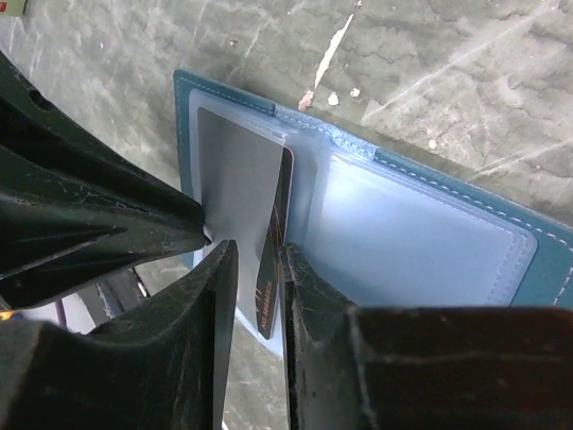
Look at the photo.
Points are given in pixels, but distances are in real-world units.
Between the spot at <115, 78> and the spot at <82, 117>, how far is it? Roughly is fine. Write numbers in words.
Three inches
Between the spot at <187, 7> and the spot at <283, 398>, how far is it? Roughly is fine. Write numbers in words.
Seven inches
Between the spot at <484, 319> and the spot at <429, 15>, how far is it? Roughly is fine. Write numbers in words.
Four inches
